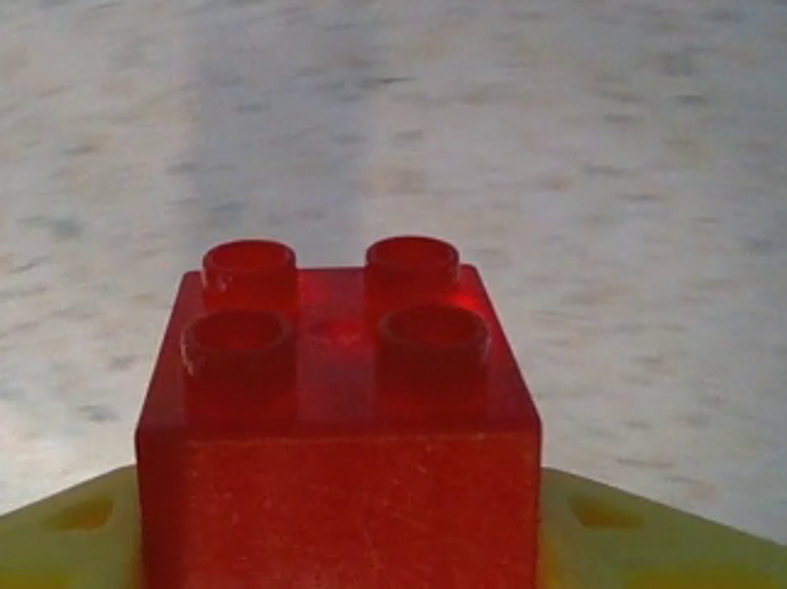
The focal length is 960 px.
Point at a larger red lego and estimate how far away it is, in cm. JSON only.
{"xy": [338, 436], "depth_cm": 7.4}
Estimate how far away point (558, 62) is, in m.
0.185
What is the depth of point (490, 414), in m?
0.076
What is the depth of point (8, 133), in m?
0.187
